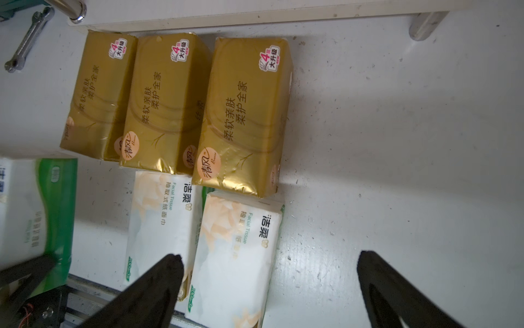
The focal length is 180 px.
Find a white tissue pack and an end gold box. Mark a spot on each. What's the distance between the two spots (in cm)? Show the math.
White tissue pack: pixel (241, 220), depth ≈ 20.1 cm
End gold box: pixel (239, 152), depth ≈ 18.7 cm
Gap in the image plane ≈ 6.9 cm
Depth gap = 20.1 - 18.7 = 1.4 cm
Straight-line distance = sqrt(gap in the image plane^2 + depth gap^2) = sqrt(6.9^2 + 1.4^2) = 7.0 cm
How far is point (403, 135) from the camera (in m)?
0.222
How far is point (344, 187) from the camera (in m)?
0.231
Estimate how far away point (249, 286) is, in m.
0.194
